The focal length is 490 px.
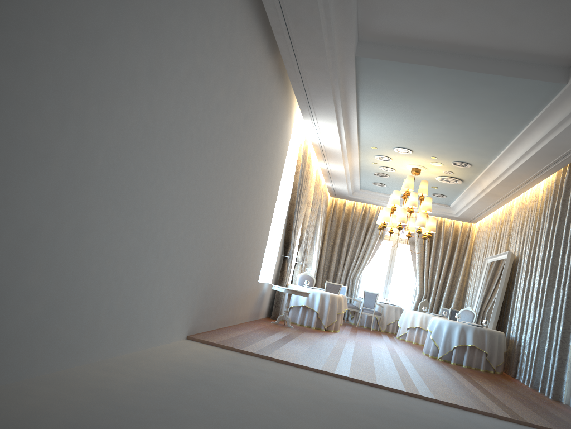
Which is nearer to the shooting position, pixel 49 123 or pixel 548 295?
pixel 49 123

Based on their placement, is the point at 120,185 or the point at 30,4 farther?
the point at 120,185

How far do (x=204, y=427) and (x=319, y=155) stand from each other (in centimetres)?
966

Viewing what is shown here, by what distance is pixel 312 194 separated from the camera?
43.8 feet

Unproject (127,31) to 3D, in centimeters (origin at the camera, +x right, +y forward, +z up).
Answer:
(-115, 361, 134)

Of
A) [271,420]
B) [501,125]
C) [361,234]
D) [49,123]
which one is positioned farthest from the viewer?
[361,234]

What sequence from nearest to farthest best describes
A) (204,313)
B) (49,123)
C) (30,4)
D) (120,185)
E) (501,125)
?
1. (30,4)
2. (49,123)
3. (120,185)
4. (204,313)
5. (501,125)

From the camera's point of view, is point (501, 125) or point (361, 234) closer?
point (501, 125)

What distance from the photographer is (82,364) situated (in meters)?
3.88

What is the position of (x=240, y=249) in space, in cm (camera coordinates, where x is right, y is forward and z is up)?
(-72, 782, -56)

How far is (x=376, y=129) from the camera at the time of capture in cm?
1021

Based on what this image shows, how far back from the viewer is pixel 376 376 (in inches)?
246

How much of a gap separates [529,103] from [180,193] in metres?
5.53

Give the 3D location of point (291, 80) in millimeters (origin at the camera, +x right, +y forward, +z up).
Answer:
(94, 7954, 2157)

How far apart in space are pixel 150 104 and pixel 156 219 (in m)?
1.11

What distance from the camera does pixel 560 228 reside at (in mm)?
9070

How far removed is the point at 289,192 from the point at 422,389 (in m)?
5.96

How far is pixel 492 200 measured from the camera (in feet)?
42.4

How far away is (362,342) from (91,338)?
725 cm

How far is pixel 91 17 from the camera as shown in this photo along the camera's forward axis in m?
3.17

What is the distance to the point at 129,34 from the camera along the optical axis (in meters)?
3.63

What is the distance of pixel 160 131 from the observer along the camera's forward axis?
4415 mm

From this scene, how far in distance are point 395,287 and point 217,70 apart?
64.0 feet
